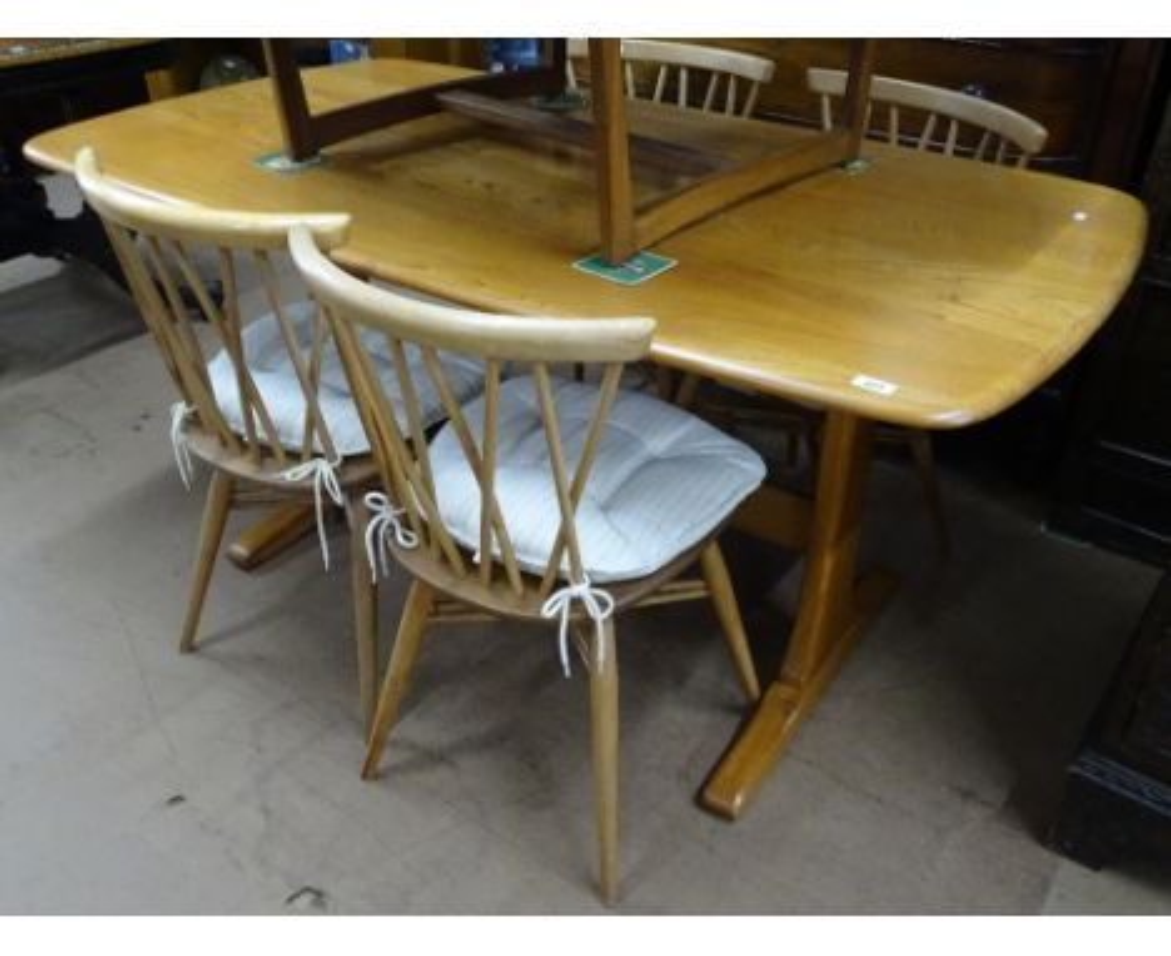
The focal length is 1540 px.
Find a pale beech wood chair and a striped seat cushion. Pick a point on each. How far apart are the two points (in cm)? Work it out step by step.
Pale beech wood chair: at (536, 494), depth ≈ 179.9 cm
Striped seat cushion: at (621, 486), depth ≈ 186.8 cm
Offset in the image plane ≈ 10.2 cm
Depth offset = 186.8 - 179.9 = 6.9 cm
Straight-line distance = √(offset in the image plane² + depth offset²) = √(10.2² + 6.9²) = 12.3 cm
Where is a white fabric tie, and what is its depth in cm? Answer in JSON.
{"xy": [319, 481], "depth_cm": 193.6}
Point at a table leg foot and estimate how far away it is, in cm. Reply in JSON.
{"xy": [786, 709], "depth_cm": 209.4}
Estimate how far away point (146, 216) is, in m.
1.734
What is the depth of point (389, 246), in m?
1.863
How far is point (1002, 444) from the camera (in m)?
2.592
